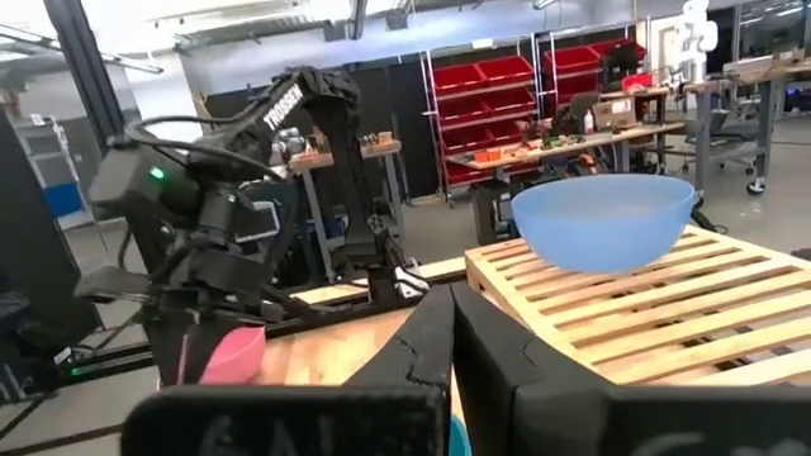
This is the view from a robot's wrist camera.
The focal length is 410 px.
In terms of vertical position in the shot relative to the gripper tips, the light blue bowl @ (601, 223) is further up.
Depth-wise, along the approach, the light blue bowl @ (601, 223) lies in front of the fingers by 23.1 cm.
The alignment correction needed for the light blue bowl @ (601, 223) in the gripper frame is 15.4 cm right and 6.1 cm down.
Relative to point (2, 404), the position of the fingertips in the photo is higher.
